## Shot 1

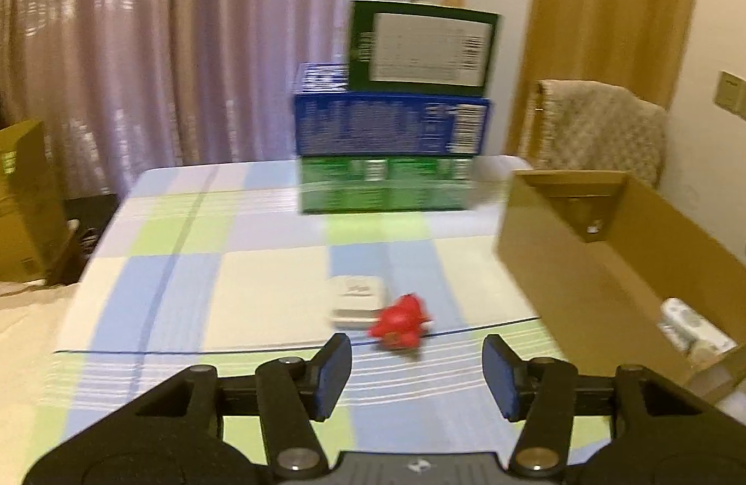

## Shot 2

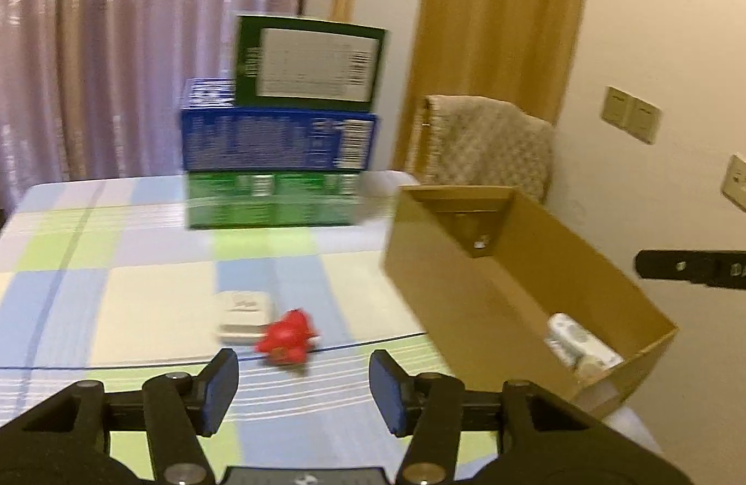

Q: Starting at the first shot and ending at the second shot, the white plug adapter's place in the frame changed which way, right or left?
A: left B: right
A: A
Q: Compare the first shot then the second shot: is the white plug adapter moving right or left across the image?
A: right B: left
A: B
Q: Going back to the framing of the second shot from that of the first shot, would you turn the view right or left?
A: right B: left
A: A
